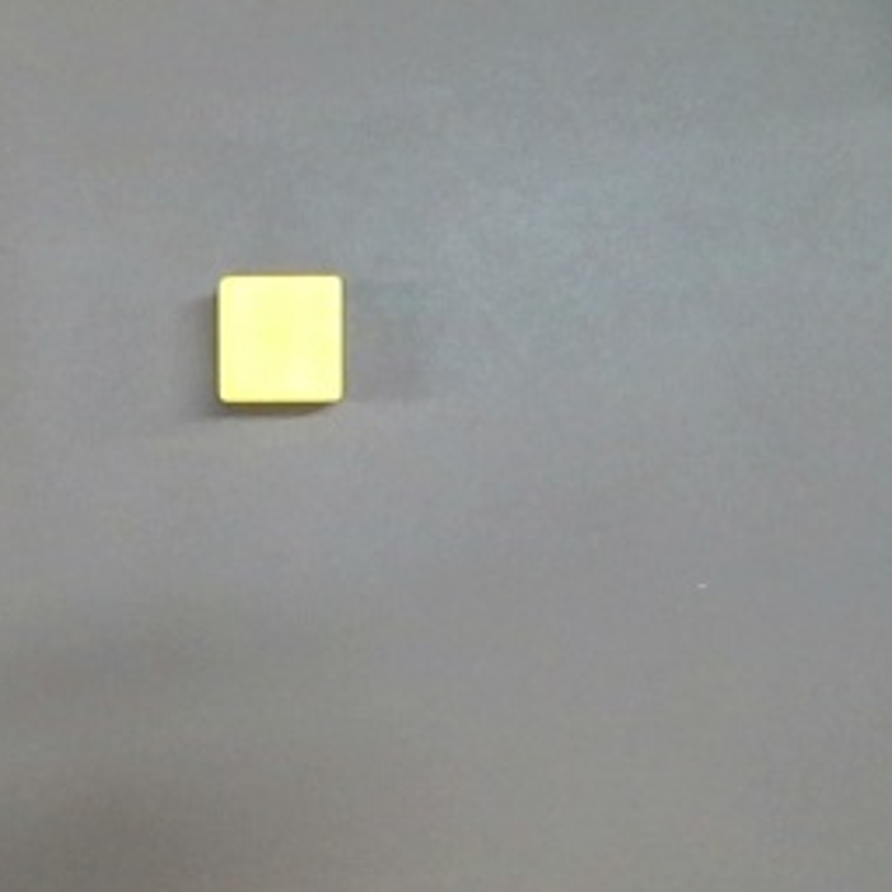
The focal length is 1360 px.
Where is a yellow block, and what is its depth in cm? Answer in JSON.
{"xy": [281, 341], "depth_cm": 55.6}
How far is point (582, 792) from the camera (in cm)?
61.0
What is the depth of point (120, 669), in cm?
60.7
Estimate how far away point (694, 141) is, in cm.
57.1
